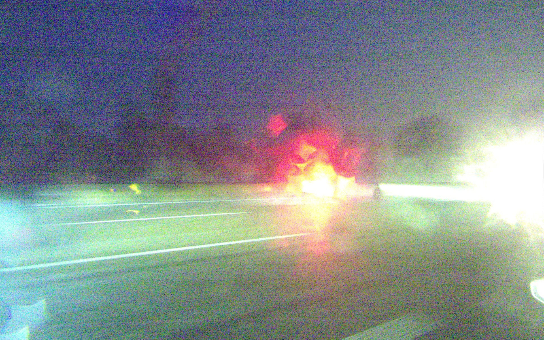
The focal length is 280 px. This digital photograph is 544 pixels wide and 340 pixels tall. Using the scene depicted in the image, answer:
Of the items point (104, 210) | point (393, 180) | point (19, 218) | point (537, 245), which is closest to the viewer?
point (537, 245)

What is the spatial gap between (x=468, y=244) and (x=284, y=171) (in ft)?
28.0

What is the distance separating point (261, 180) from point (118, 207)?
773cm

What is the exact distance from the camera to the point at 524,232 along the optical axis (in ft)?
24.0

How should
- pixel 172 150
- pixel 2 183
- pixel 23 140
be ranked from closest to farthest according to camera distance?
pixel 2 183
pixel 172 150
pixel 23 140

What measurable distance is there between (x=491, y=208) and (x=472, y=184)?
64.0ft

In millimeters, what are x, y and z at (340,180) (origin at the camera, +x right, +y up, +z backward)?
(3436, -435, -14317)

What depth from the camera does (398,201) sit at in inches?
545

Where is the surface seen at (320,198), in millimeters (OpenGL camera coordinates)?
(2283, -1261, -13698)

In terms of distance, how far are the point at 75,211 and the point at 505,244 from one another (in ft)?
38.9

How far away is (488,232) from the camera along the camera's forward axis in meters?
7.20

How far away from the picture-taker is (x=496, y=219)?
9.12 metres

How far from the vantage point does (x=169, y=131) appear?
14709mm

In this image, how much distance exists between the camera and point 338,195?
1407 cm

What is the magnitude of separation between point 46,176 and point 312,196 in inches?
437

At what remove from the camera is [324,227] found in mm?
7424

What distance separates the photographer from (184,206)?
1064 cm

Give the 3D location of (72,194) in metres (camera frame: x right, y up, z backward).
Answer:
(-8.24, -0.90, -11.41)

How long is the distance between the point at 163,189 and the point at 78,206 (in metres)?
3.67

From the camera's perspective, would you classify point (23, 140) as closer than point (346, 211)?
No

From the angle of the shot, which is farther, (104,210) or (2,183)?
(2,183)

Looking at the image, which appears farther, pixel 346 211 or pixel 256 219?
pixel 346 211

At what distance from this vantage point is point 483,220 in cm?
904
